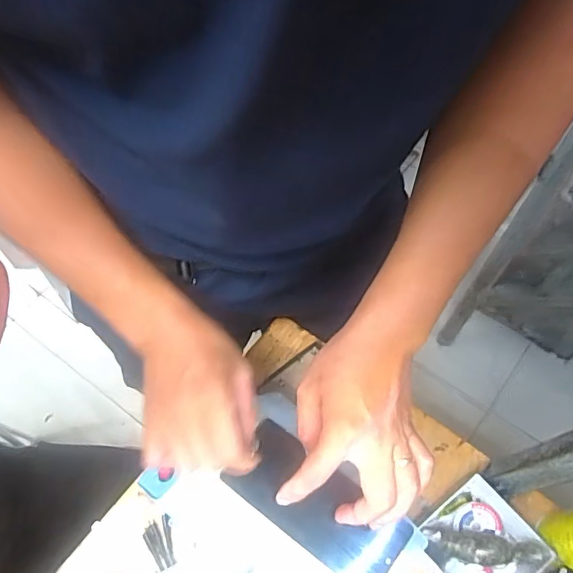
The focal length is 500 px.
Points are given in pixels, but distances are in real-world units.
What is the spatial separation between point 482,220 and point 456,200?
0.022m

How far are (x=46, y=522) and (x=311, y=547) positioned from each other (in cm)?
40.4

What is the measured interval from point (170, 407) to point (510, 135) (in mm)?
291

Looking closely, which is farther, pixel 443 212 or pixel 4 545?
pixel 4 545

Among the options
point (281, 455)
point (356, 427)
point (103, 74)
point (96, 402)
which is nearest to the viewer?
point (103, 74)

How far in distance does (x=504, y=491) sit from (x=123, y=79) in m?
0.508

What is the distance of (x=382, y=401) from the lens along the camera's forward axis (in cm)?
37.1

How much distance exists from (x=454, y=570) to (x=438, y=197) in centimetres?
36.9

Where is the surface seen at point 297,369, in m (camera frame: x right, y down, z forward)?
(0.011, 0.103, 0.599)

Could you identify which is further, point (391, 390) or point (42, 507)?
point (42, 507)

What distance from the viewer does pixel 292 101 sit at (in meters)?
0.271

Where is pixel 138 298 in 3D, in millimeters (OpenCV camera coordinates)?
(-118, 11, 385)

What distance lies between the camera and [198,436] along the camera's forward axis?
34.8 cm

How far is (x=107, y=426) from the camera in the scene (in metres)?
1.239

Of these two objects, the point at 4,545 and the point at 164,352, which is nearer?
the point at 164,352

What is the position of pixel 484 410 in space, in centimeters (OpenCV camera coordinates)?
(52.5, 34.0, 134.8)

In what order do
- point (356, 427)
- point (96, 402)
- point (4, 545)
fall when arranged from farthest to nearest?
point (96, 402) > point (4, 545) > point (356, 427)

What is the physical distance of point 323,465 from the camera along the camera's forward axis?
14.17 inches

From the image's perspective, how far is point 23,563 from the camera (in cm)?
53.7

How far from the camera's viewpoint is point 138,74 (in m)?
0.262

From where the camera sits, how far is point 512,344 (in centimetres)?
141.2

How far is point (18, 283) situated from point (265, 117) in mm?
1376

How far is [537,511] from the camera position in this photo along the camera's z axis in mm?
521
